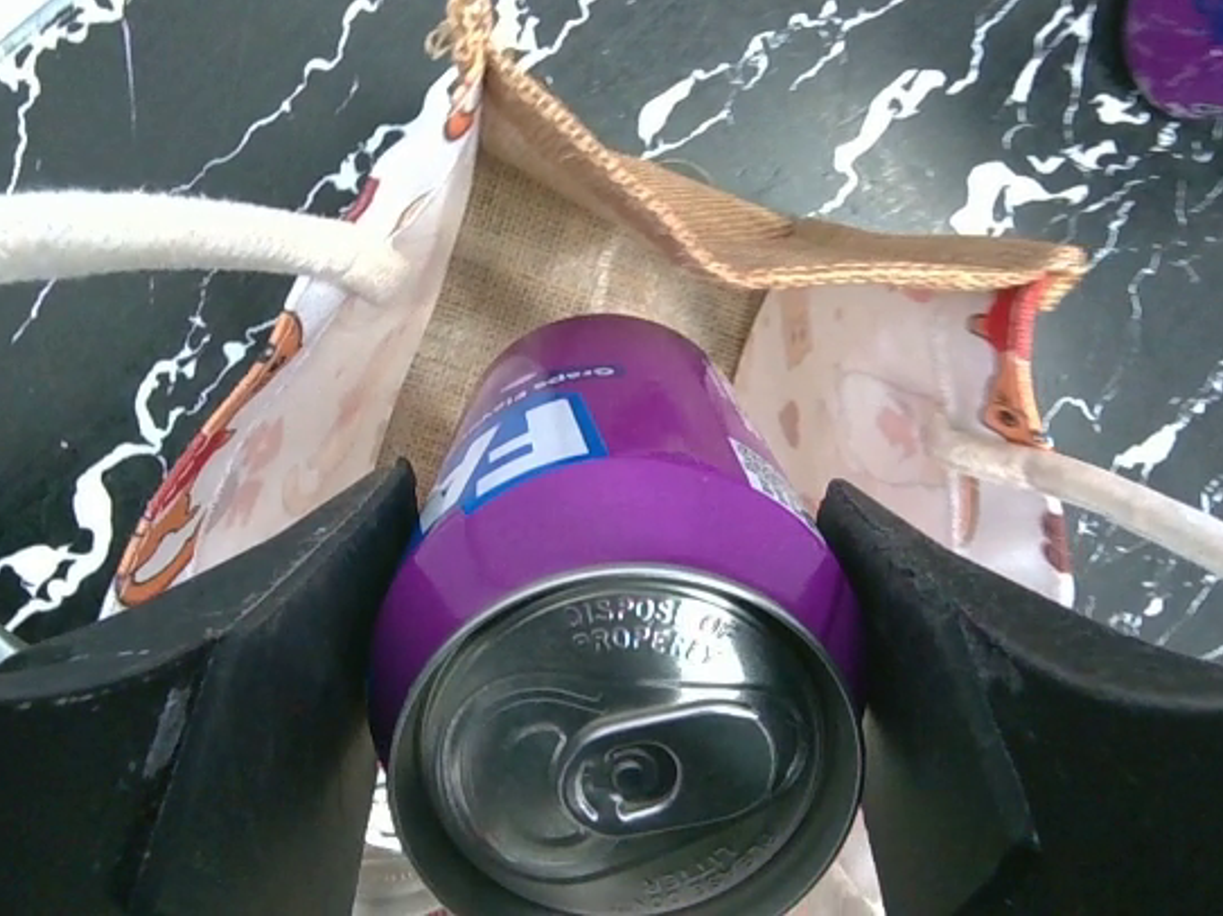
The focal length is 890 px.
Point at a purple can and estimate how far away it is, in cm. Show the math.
Pixel: (617, 714)
Endpoints: (382, 615), (858, 615)
Span in pixels = 858 - 382 = 476 px
Actual span ≈ 4.6 cm
Depth = focal length * actual span / span in pixels = 890 * 4.6 / 476 = 8.6 cm
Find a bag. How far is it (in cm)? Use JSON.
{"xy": [874, 353], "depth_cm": 22.6}
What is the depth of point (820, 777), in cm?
7.2
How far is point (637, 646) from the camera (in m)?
0.091
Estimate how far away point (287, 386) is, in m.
0.184
